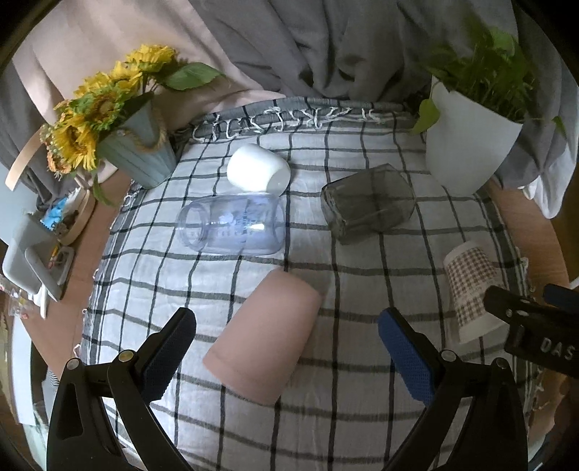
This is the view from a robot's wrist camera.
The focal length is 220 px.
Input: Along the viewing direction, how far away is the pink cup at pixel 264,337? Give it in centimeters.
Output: Roughly 16.1 centimeters from the viewpoint.
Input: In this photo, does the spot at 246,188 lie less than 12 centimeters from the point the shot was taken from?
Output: no
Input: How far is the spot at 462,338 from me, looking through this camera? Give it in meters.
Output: 0.150 meters.
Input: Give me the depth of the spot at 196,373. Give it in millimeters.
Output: 209 millimeters or so.
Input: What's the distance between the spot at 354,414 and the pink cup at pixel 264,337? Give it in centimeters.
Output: Somewhere around 12.5 centimeters.
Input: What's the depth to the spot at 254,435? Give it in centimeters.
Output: 16.6 centimeters.
